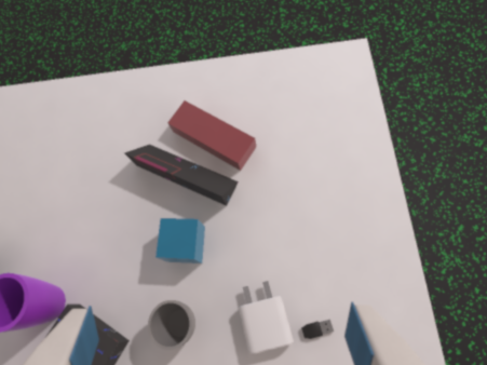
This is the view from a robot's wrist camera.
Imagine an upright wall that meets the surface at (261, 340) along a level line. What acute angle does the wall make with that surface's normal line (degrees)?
0°
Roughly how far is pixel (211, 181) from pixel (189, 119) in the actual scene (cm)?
9 centimetres
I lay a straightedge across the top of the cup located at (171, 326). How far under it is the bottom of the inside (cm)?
4 centimetres
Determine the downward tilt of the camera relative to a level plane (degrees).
71°
